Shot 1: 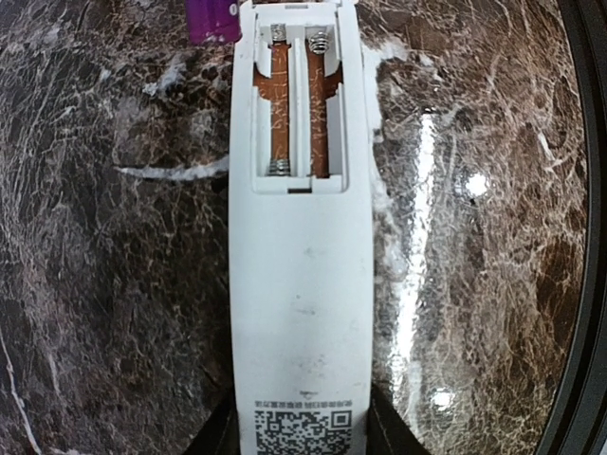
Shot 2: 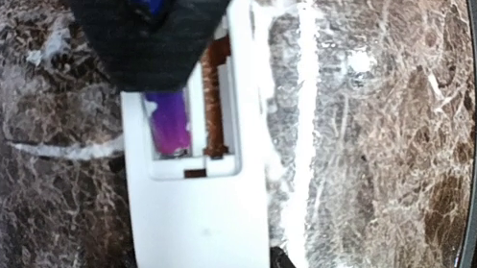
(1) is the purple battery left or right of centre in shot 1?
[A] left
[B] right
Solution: [A]
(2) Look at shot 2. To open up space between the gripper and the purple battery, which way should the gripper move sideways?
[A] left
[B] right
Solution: [B]
